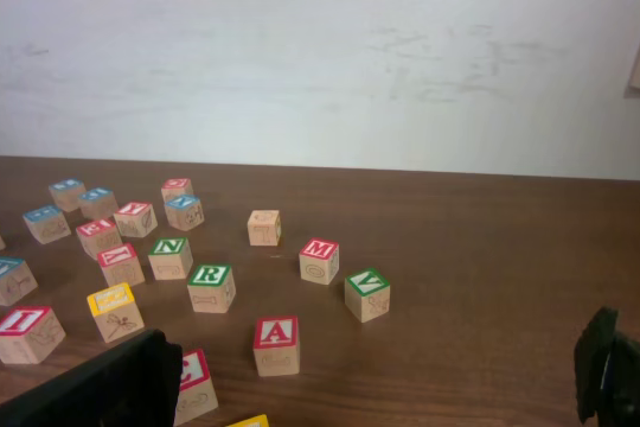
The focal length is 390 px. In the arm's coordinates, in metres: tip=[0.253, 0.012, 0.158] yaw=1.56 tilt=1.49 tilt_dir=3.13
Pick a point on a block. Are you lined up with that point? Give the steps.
Block: pixel (27, 333)
Where the gripper would land if lowered vertically: below the image
Gap right in the image ≈ -0.245 m
Gap up in the image ≈ 0.136 m
Image right, in the arm's axes = (cos(yaw), sin(yaw)) = (cos(1.56), sin(1.56)) = (0.011, 1.000)
Image up, in the arm's axes = (-sin(yaw), cos(yaw)) = (-1.000, 0.011)
Move = gap right · image right + gap up · image up = -0.245 · (0.011, 1.000) + 0.136 · (-1.000, 0.011) = (-0.139, -0.244) m
Goal = tip + move = (0.253, 0.012) + (-0.139, -0.244) = (0.114, -0.232) m
Distance to move = √((-0.139)² + (-0.244)²) = 0.281 m
Lined up (within 0.02 m)? 0.281 ≥ 0.02, so no
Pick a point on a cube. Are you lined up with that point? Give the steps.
Cube: pixel (113, 304)
Where the gripper would land if lowered vertically: below the image
Gap right in the image ≈ -0.199 m
Gap up in the image ≈ 0.167 m
Image right, in the arm's axes = (cos(yaw), sin(yaw)) = (cos(1.56), sin(1.56)) = (0.011, 1.000)
Image up, in the arm's axes = (-sin(yaw), cos(yaw)) = (-1.000, 0.011)
Move = gap right · image right + gap up · image up = -0.199 · (0.011, 1.000) + 0.167 · (-1.000, 0.011) = (-0.169, -0.197) m
Goal = tip + move = (0.253, 0.012) + (-0.169, -0.197) = (0.084, -0.185) m
Distance to move = √((-0.169)² + (-0.197)²) = 0.260 m
Lined up (within 0.02 m)? 0.260 ≥ 0.02, so no
